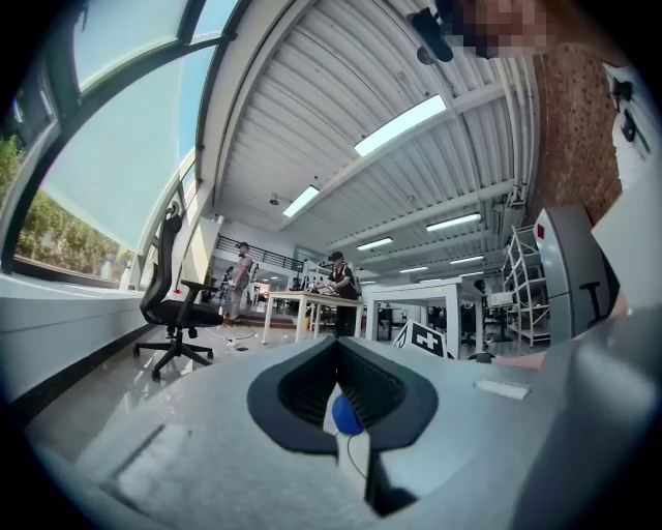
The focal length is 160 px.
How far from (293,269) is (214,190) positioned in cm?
320.4

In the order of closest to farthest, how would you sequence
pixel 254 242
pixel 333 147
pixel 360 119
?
1. pixel 360 119
2. pixel 333 147
3. pixel 254 242

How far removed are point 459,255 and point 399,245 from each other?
2.147 meters

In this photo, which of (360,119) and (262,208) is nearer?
(360,119)

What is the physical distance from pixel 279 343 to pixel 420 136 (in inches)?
139.36

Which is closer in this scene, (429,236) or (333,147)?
(333,147)

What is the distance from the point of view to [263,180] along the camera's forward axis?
9.096 feet

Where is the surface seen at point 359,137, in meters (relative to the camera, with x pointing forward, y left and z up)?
(1.836, -0.357, 1.716)

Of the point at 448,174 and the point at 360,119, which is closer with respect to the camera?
the point at 360,119

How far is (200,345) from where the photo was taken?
1.175 m

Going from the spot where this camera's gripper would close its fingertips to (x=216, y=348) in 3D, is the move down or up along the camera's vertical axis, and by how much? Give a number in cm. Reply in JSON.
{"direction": "down", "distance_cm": 84.8}

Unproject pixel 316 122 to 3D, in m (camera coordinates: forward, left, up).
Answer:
(1.673, 0.235, 1.825)

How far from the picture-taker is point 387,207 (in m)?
3.259

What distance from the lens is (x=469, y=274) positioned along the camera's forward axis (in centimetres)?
467.1

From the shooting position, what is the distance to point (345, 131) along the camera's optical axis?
1780 mm

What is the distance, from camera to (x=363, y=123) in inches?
64.41

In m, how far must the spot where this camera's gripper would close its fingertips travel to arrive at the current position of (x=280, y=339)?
2.707

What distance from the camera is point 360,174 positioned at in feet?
8.174

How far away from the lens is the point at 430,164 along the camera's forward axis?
2.035 metres

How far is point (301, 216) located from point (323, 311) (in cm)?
249.6

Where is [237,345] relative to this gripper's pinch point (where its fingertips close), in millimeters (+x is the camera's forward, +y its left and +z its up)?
(1431, 1139, -944)

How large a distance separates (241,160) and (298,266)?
140.59 inches

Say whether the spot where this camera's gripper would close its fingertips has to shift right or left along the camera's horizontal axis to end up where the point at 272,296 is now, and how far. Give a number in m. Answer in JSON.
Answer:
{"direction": "left", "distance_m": 0.840}

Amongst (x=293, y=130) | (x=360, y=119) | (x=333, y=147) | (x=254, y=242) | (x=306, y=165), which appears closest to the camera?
(x=360, y=119)

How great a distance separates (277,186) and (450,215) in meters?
3.896

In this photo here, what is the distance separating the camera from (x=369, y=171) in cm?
239.9

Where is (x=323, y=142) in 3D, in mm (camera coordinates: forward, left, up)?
(1969, 153, 1725)
